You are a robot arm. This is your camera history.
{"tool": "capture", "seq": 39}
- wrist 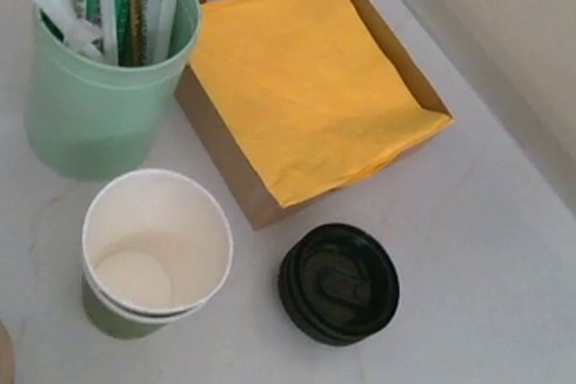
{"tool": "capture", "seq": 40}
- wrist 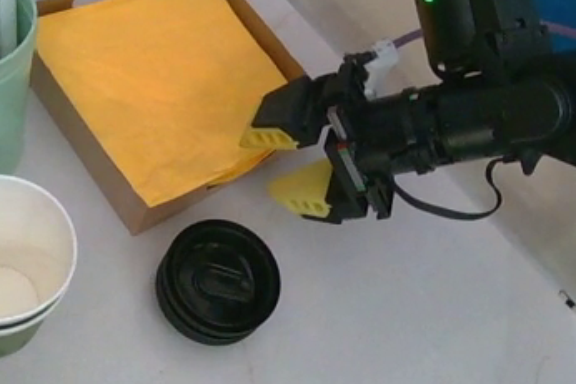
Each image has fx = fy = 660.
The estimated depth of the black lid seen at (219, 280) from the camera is 0.496 m.
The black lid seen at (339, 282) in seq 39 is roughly 0.093 m across.
